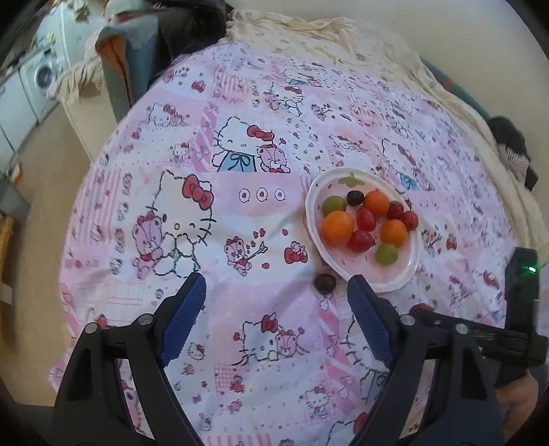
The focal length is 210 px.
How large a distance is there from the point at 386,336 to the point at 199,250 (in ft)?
0.669

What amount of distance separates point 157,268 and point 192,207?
0.265ft

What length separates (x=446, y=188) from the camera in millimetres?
359

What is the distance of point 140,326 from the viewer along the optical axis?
0.063 metres

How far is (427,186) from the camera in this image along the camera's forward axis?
1.135 ft

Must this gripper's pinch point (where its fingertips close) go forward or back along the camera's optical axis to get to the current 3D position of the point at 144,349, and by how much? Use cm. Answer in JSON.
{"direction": "back", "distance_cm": 7.8}

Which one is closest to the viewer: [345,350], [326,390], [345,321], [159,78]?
[326,390]

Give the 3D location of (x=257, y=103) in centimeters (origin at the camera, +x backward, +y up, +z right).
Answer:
(-36.3, 22.7, -3.6)

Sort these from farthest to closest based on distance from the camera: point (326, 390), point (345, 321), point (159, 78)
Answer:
point (159, 78) > point (345, 321) > point (326, 390)

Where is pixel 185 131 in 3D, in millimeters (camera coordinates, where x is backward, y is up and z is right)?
(-267, 128, -131)

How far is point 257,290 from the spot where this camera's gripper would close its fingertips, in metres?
0.084

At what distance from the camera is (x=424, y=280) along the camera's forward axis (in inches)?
9.99

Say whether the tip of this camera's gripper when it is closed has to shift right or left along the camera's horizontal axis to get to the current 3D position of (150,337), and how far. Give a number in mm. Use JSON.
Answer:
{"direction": "left", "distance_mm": 47}

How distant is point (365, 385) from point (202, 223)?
0.260 metres

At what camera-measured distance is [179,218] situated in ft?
0.737

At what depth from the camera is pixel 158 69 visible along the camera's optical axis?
32.7cm

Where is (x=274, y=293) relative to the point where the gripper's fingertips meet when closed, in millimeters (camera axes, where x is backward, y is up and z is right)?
(-76, -39, -1)

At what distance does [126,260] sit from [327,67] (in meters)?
0.799

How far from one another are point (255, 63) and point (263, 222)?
0.527m

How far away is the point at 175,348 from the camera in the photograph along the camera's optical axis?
68 millimetres

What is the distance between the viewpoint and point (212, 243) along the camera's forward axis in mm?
231

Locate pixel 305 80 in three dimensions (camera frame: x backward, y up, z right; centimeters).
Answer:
(-46.7, 37.0, 7.8)

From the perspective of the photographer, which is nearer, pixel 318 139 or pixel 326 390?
pixel 326 390

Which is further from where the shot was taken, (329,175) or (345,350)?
(329,175)

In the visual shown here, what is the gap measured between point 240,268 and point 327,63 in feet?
2.672

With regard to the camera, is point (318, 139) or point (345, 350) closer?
point (345, 350)

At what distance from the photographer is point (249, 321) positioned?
185mm
